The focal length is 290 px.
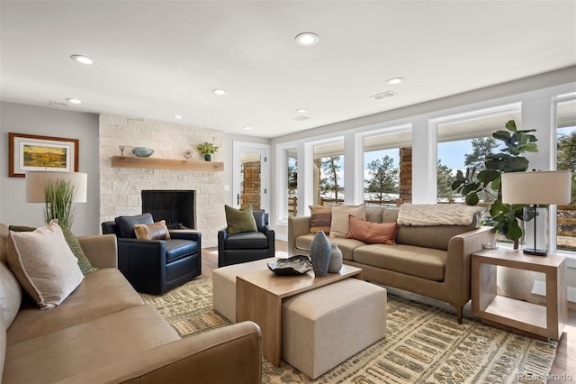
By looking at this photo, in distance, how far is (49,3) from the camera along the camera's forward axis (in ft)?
5.98

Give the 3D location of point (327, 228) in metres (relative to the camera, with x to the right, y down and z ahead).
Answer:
(0.53, 0.50, 3.96)

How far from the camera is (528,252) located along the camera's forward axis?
7.89 ft

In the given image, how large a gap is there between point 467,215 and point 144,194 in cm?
466

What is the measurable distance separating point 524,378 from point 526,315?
79 centimetres

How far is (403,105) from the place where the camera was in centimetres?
403

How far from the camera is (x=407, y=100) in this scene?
3805 millimetres

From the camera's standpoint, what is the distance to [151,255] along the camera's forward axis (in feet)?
9.66

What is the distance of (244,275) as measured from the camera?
2203 mm

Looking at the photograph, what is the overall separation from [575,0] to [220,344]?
2767 millimetres

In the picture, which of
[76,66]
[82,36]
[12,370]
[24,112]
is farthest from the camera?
[24,112]

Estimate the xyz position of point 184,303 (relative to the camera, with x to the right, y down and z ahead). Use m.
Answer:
(-0.99, 1.06, 2.78)

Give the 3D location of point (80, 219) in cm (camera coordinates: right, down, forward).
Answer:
(-309, 41, 433)

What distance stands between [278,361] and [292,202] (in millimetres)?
4645

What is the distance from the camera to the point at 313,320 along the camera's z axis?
1.65 meters

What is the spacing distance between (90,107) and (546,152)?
18.4 feet

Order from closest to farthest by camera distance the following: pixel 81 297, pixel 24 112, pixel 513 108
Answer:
pixel 81 297, pixel 513 108, pixel 24 112

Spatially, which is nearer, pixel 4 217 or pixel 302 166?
pixel 4 217

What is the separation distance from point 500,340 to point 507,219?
1.21 meters

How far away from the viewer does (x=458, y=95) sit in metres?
3.56

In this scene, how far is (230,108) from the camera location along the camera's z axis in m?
4.16

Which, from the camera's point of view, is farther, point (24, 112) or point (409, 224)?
point (24, 112)

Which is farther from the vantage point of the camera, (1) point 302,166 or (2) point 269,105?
(1) point 302,166
